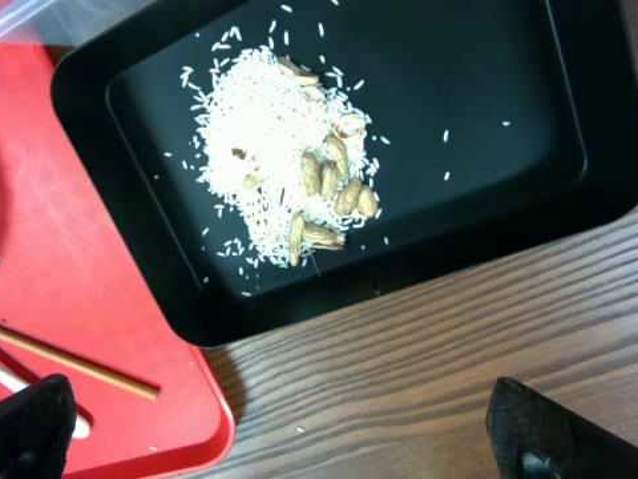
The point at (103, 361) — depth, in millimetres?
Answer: 325 mm or so.
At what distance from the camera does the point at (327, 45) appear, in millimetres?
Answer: Somewhere near 242 mm.
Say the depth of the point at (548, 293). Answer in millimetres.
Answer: 282 mm or so.
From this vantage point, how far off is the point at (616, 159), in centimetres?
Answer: 23.6 cm.
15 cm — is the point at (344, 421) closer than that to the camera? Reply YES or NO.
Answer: NO
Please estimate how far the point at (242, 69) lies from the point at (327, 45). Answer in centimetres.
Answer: Estimated: 5.0 cm.
